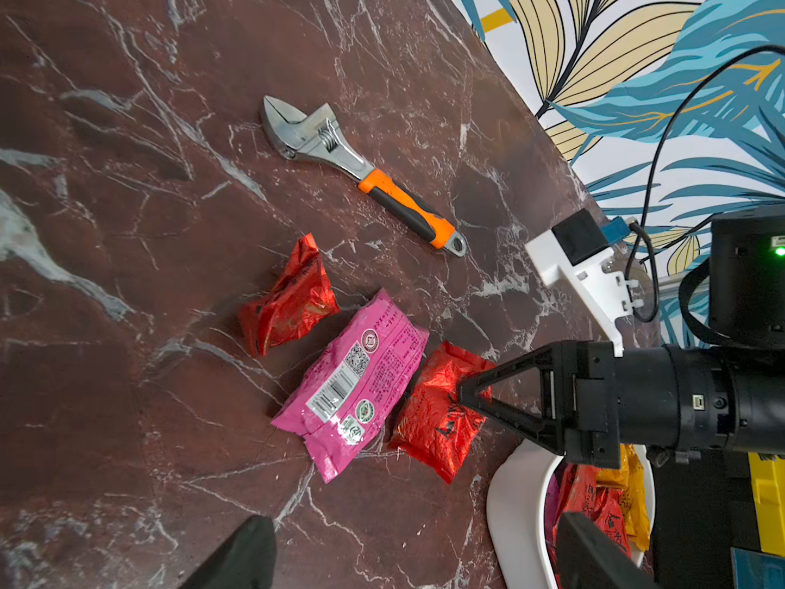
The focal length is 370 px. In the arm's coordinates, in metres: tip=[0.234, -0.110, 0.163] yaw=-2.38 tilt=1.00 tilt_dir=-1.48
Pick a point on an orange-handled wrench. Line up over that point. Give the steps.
Orange-handled wrench: pixel (363, 171)
Going straight down, the gripper lands at: (223, 472)
Error right in the picture ≈ 0.075 m
Error up in the picture ≈ 0.205 m
Picture right, in the arm's axes = (cos(yaw), sin(yaw)) = (cos(-2.38), sin(-2.38)) = (-0.724, -0.690)
Picture up, in the arm's axes = (-sin(yaw), cos(yaw)) = (0.690, -0.724)
Move = error right * picture right + error up * picture up = 0.075 * (-0.724, -0.690) + 0.205 * (0.690, -0.724) = (0.087, -0.200) m
New position = tip + move = (0.234, -0.110) + (0.087, -0.200) = (0.321, -0.310) m
Length of the move = sqrt(0.087^2 + (-0.200)^2) = 0.218 m
Lined up before moving (within 0.02 m)? 0.218 >= 0.02, so no
